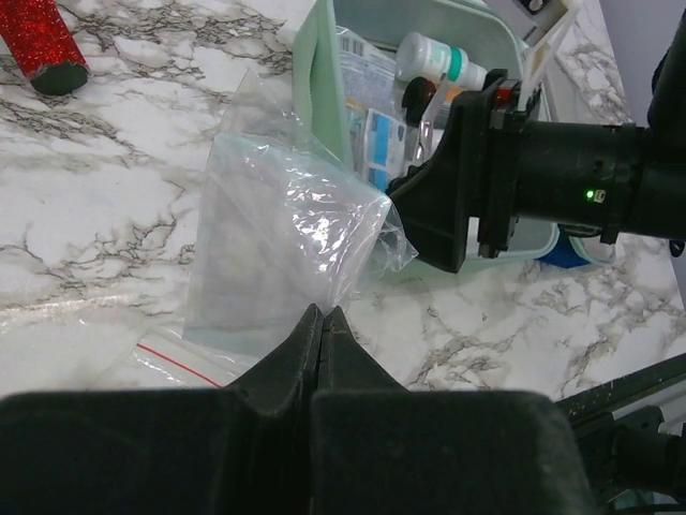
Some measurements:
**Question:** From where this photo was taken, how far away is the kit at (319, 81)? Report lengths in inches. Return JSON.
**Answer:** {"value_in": 12.8}

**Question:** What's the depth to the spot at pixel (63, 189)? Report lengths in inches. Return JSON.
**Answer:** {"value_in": 11.4}

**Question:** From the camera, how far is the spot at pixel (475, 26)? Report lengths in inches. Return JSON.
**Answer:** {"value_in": 15.7}

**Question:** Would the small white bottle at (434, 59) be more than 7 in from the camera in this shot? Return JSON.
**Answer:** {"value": true}

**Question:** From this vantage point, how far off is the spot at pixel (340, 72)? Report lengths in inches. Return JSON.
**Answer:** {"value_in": 12.1}

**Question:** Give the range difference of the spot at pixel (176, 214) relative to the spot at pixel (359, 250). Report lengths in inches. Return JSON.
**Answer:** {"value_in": 7.0}

